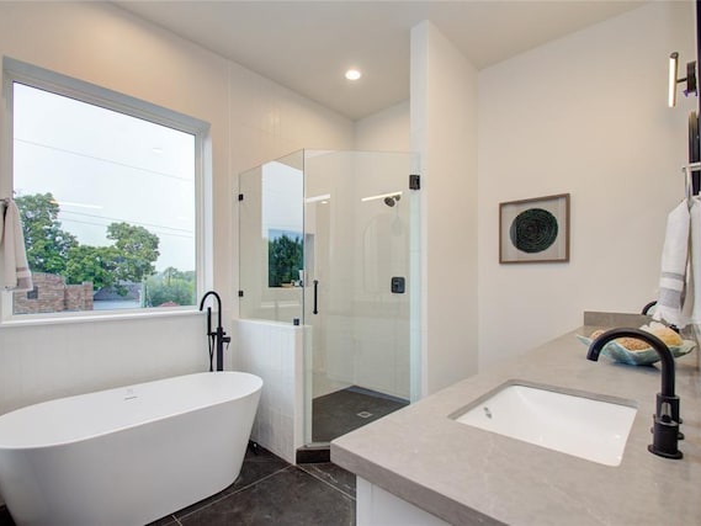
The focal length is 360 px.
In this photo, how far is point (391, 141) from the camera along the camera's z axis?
383cm

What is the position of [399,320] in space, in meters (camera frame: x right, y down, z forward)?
(0.40, 0.47, 2.91)

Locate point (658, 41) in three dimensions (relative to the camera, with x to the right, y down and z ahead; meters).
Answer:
(2.01, -1.45, 2.33)

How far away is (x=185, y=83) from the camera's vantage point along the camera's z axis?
2.69 metres

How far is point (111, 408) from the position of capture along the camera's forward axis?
215 centimetres

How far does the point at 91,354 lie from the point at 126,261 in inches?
25.7

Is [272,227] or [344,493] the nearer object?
[344,493]

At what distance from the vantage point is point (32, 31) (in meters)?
2.04

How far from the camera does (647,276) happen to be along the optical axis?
2.36 m

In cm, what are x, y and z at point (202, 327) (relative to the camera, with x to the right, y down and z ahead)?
(-115, 50, 278)

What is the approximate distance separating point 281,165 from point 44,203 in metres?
1.57

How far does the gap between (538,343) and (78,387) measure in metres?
3.22

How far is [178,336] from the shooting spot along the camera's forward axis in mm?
2636

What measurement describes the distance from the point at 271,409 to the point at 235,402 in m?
0.59

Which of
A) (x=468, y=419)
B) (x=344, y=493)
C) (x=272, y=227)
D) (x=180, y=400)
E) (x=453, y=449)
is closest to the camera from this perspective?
(x=453, y=449)

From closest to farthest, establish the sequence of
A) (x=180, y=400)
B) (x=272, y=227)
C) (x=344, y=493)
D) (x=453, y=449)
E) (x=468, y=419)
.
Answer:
(x=453, y=449) → (x=468, y=419) → (x=344, y=493) → (x=180, y=400) → (x=272, y=227)

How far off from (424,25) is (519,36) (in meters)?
0.78

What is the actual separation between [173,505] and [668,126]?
12.1 ft

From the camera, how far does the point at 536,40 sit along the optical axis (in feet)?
9.01

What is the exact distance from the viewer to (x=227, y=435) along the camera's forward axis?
2.04m

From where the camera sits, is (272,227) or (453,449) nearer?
(453,449)

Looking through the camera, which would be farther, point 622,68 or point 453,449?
point 622,68

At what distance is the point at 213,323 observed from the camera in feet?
9.31
